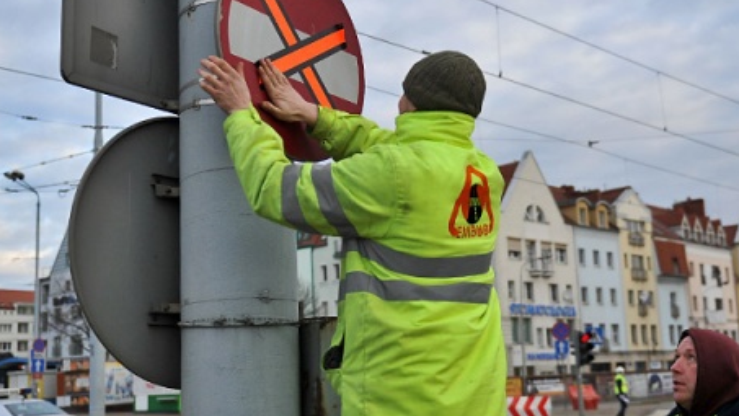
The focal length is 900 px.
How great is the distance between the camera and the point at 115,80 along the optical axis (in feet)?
8.51

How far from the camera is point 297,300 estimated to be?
250 centimetres

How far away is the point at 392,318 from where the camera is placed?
2.18m

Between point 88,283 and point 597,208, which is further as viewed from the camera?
point 597,208

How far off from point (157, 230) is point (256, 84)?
1.70 ft

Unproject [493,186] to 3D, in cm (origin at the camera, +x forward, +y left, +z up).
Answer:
(251, -35, 6)

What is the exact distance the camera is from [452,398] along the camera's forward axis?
7.19 ft

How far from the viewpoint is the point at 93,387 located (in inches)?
776

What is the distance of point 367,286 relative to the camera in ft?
7.34

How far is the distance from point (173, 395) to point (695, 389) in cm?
4650

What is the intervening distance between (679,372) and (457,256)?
4.61 ft

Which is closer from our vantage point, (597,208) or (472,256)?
(472,256)

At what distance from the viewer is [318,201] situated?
225 cm

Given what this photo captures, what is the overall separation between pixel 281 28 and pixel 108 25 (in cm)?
50

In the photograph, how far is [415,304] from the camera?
220 centimetres

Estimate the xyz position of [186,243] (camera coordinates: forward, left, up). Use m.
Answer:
(2.48, 0.50, -0.10)

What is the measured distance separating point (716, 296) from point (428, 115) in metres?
80.1

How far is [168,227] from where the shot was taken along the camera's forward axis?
8.64 feet

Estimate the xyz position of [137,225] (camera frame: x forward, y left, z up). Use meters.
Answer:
(2.58, 0.67, -0.05)

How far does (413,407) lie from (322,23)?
128cm

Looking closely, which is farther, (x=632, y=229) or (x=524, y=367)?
(x=632, y=229)

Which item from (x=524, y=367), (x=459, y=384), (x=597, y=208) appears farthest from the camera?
(x=597, y=208)

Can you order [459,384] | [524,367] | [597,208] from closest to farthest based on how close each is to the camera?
[459,384]
[524,367]
[597,208]
